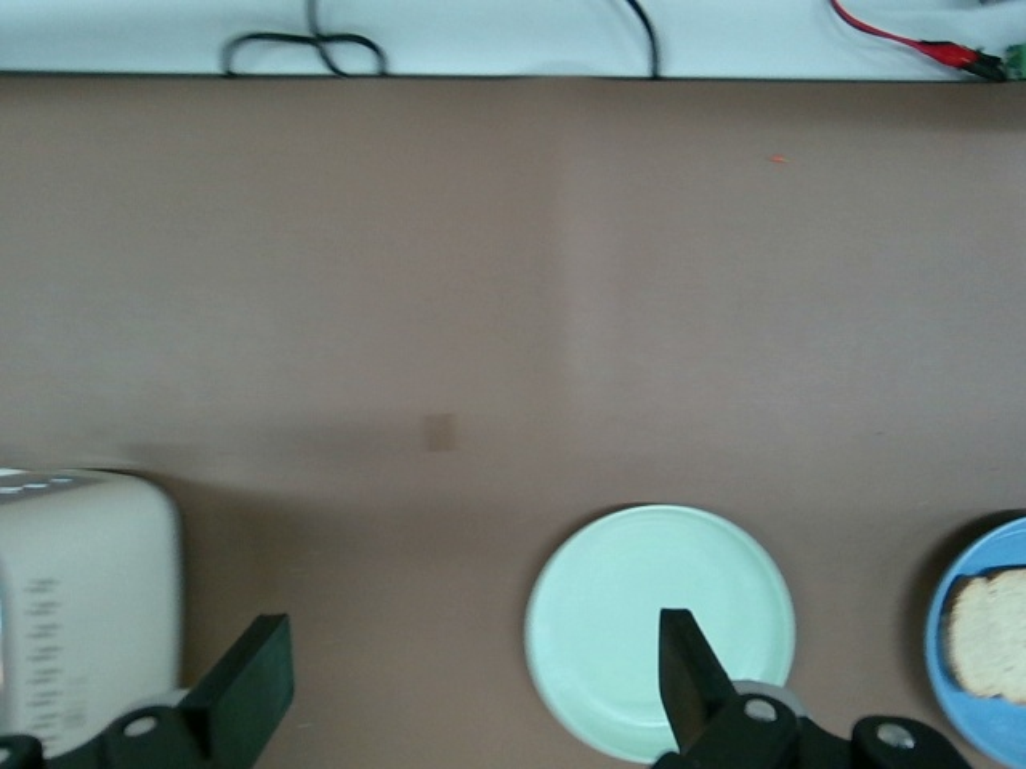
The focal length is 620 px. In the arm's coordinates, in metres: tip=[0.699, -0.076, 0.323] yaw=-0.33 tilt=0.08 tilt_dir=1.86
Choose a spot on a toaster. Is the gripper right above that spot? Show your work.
Toaster: pixel (90, 543)
Where the gripper would land: (525, 460)
Error right in the image ≈ -0.280 m
Error up in the image ≈ -0.037 m
Image right, in the arm's axes = (cos(yaw), sin(yaw)) = (cos(-0.33), sin(-0.33)) = (0.946, -0.324)
Image up, in the arm's axes = (-sin(yaw), cos(yaw)) = (0.324, 0.946)
Move = error right × image right + error up × image up = -0.280 × (0.946, -0.324) + (-0.037) × (0.324, 0.946) = (-0.277, 0.056) m
Goal = tip + move = (0.699, -0.076) + (-0.277, 0.056) = (0.422, -0.020) m
Length of the move = √((-0.277)² + 0.056²) = 0.283 m
Lined up (within 0.02 m)? 0.283 ≥ 0.02, so no
